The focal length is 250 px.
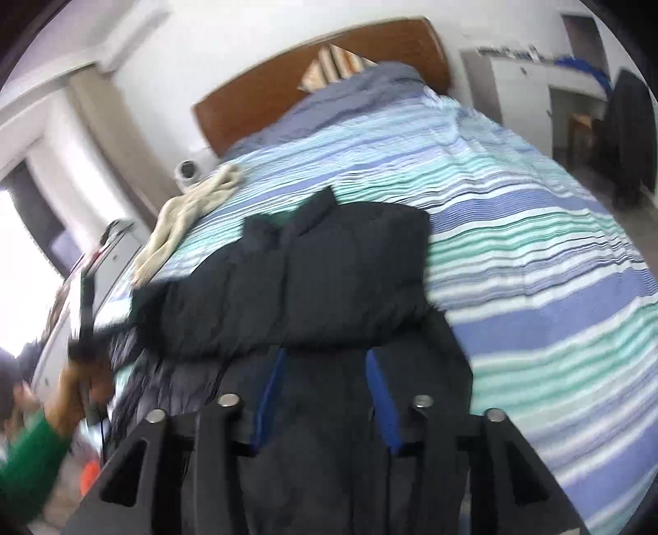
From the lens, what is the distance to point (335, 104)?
114.7 cm

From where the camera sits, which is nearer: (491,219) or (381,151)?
(491,219)

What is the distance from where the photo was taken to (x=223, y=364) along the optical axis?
291mm

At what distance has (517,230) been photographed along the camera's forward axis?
0.935 feet

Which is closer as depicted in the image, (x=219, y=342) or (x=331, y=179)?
(x=219, y=342)

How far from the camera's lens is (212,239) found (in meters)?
0.66

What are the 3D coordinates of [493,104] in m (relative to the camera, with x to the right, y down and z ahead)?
(1.059, -1.135, 1.018)

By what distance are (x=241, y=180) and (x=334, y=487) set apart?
1.08 meters

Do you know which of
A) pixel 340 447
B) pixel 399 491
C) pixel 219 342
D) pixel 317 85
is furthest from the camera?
pixel 317 85

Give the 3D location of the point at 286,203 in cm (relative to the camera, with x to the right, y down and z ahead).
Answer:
(-10.0, -21.1, 63.0)

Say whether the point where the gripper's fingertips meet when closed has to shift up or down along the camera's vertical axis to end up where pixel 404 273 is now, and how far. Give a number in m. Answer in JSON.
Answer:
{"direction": "up", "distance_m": 0.049}

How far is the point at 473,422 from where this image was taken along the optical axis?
6.3cm

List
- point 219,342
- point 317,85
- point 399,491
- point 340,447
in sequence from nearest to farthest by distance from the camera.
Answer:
point 399,491 < point 340,447 < point 219,342 < point 317,85

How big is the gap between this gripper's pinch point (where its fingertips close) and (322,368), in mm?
117

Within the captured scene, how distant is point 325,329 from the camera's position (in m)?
0.25

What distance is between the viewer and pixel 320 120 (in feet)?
3.88

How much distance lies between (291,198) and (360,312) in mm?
479

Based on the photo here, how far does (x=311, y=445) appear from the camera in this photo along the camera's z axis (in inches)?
7.27

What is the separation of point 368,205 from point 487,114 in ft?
5.25

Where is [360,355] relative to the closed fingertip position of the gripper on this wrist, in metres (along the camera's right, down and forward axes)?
(0.033, 0.033, 0.112)

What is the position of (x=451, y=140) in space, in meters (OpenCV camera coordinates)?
(0.344, -0.391, 0.544)

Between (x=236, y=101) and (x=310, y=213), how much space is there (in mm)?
1630

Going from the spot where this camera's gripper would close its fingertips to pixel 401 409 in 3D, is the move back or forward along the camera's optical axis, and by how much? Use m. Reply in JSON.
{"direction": "back", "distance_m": 0.056}

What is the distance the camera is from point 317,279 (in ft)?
0.98

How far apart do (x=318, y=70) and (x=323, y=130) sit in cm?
56.7

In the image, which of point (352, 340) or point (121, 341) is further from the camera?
point (121, 341)

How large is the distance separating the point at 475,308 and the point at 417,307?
7.1 cm
